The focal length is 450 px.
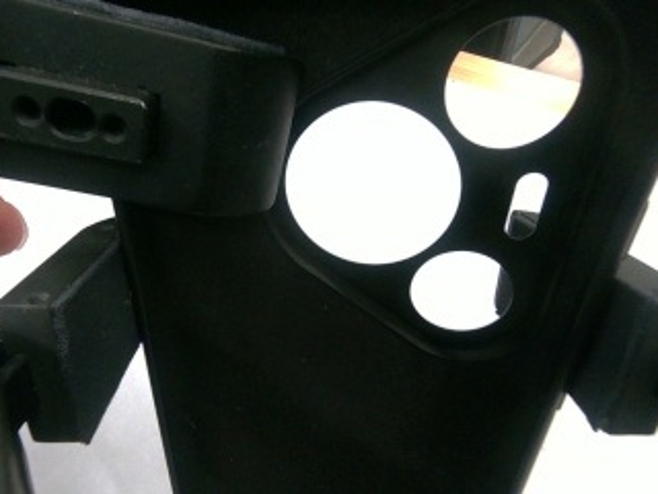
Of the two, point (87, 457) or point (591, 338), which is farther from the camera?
point (87, 457)

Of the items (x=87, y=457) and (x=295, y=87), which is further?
(x=87, y=457)

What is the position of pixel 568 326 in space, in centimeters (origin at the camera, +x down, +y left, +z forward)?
(1.3, -3.8, 7.5)

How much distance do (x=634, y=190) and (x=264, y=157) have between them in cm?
5.1

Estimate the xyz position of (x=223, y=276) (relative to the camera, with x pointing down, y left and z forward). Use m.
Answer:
(0.005, 0.018, 0.073)

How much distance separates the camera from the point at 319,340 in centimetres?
7.7

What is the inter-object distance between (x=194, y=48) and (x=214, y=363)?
5.2 cm

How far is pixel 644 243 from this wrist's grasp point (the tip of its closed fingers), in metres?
0.23

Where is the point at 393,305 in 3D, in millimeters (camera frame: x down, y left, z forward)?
(10, -11, 76)

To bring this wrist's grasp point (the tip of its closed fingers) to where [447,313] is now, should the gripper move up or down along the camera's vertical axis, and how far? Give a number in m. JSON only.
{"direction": "down", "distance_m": 0.027}

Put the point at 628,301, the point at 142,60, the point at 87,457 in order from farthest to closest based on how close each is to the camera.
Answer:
the point at 87,457, the point at 628,301, the point at 142,60

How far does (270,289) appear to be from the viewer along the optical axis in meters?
0.07

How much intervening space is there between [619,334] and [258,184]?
0.202 ft

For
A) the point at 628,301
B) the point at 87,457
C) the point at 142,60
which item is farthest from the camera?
the point at 87,457

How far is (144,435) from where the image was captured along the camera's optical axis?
0.621ft

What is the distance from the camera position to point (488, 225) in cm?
7.0

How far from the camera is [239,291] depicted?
74mm

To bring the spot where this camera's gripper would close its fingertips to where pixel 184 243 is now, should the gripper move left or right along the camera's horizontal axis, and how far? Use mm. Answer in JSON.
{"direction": "left", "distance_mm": 23}

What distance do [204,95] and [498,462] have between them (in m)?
0.08

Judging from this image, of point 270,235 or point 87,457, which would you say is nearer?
point 270,235

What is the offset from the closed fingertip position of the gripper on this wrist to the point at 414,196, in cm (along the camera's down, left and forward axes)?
(-3.9, -5.5, 18.5)

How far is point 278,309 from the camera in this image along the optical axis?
0.246ft

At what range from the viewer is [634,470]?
0.18 m

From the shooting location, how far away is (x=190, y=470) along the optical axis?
0.301ft

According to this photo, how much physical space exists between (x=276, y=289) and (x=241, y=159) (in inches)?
0.91

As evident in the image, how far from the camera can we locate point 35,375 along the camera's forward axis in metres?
0.06

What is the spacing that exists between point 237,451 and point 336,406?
0.076 ft
